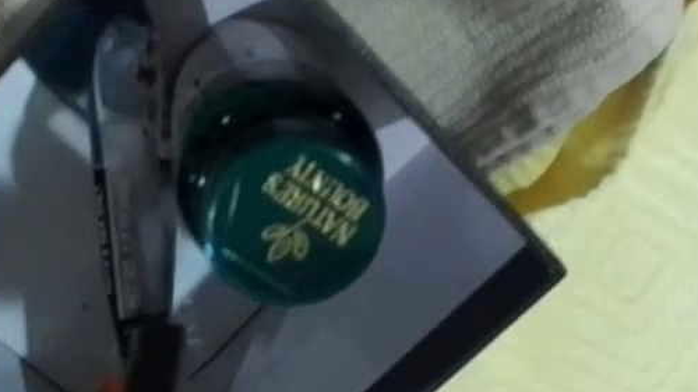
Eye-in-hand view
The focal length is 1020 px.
Up or down: where is the dark green cap at [288, 221] in the image relative to the bottle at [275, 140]? -> Down.
With fingers that open to 5 centimeters, is the dark green cap at [288, 221] narrow enough for the gripper to close around it? Reply YES or NO. -> YES.
